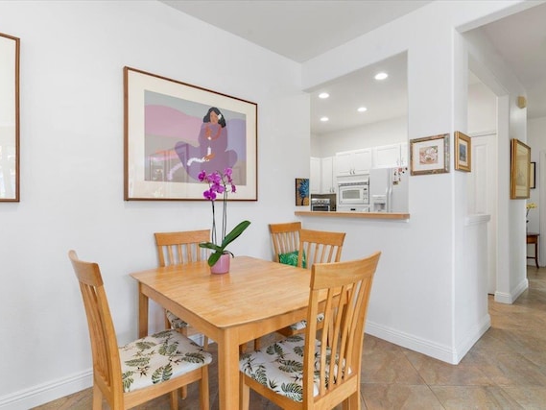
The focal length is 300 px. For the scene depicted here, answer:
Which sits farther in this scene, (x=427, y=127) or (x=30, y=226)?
(x=427, y=127)

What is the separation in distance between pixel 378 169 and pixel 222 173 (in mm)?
2759

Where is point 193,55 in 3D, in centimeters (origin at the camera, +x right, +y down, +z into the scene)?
(-65, -123, 244)

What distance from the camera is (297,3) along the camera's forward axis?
2278mm

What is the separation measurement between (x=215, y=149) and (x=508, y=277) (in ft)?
11.5

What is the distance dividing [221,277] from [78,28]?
5.91ft

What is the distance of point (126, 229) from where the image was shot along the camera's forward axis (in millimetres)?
2076

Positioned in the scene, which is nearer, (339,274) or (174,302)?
(339,274)

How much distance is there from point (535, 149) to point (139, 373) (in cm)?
696

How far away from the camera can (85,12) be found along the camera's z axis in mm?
1923

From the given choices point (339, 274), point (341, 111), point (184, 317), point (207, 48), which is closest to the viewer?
point (339, 274)

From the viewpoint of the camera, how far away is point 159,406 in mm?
1710

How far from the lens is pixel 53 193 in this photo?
1.80 metres

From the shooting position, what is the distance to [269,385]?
46.8 inches

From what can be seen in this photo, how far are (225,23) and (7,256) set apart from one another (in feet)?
7.53

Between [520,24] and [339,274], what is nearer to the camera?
[339,274]

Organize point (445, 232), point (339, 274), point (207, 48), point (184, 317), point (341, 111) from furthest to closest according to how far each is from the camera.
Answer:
1. point (341, 111)
2. point (207, 48)
3. point (445, 232)
4. point (184, 317)
5. point (339, 274)

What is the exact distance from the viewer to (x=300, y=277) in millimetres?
1709

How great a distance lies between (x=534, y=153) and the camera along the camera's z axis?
5.36 metres

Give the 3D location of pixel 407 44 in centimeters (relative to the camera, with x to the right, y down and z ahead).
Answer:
(110, -131, 240)

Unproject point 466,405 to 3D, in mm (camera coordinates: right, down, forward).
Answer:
(1101, 1137, 1664)

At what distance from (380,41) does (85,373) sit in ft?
11.0

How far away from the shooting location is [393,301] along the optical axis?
97.3 inches
